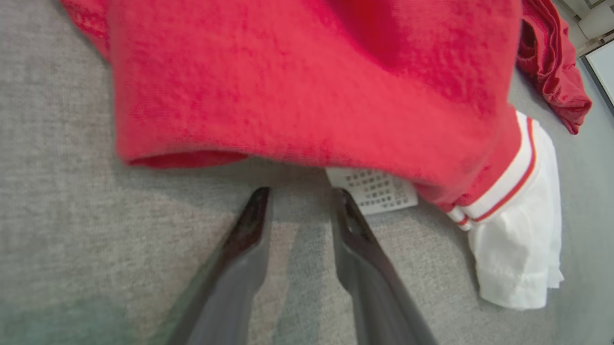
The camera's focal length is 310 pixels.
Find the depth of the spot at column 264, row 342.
8.4 cm

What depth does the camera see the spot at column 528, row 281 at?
13.8 cm

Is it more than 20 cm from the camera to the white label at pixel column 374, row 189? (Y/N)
N

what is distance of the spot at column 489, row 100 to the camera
10.0 cm

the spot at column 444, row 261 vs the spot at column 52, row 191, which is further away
The spot at column 444, row 261

